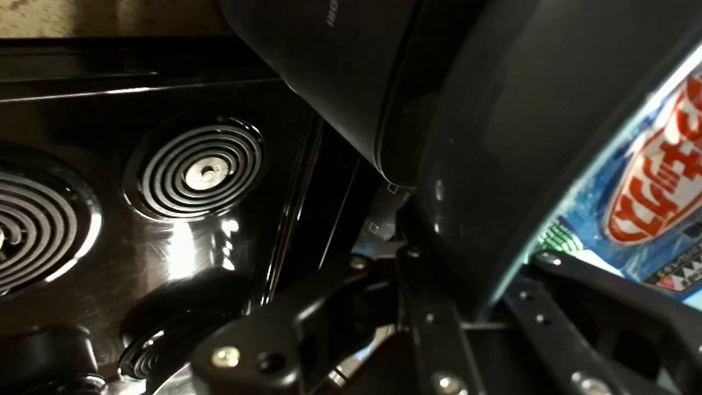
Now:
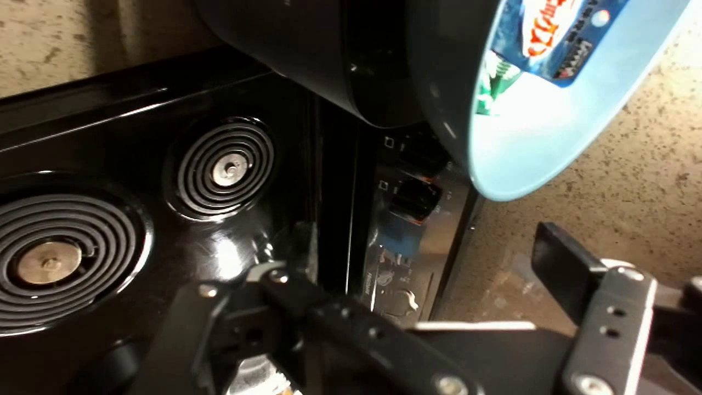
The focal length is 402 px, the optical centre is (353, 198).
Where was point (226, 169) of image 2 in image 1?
[202, 172]
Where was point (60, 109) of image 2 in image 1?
[15, 69]
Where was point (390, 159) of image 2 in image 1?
[387, 204]
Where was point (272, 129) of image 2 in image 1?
[266, 139]
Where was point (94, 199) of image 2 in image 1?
[33, 183]
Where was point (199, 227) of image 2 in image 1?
[156, 228]
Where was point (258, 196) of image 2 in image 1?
[230, 205]
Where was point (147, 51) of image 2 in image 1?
[143, 22]
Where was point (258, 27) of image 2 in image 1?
[285, 38]
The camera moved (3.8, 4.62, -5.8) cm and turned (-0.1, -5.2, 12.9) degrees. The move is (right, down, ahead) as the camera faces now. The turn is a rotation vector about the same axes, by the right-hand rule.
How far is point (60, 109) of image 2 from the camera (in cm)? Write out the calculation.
Match in image 1: (15, 69)
Lens distortion: small
With the camera's turn undone = (15, 69) rotated by (0.1, 5.2, -12.9) degrees = (54, 147)
Parallax in y = 147 - 109 = 38 px
Pixels from centre = 147 - 198 = -51 px
Depth = (focal length * move down - pixels from centre * move ahead) / parallax = (402 * 4.62 - (-51) * (-5.8)) / 38 = (1857.24 - 295.8) / 38 = 1561.44 / 38 = 41.1 cm
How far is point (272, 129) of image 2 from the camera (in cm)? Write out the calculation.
Match in image 1: (266, 139)
Lens distortion: small
With the camera's turn undone = (266, 139) rotated by (0.1, 5.2, -12.9) degrees = (292, 156)
Parallax in y = 156 - 129 = 27 px
Pixels from centre = 156 - 198 = -42 px
Depth = (focal length * move down - pixels from centre * move ahead) / parallax = (402 * 4.62 - (-42) * (-5.8)) / 27 = (1857.24 - 243.6) / 27 = 1613.64 / 27 = 59.8 cm
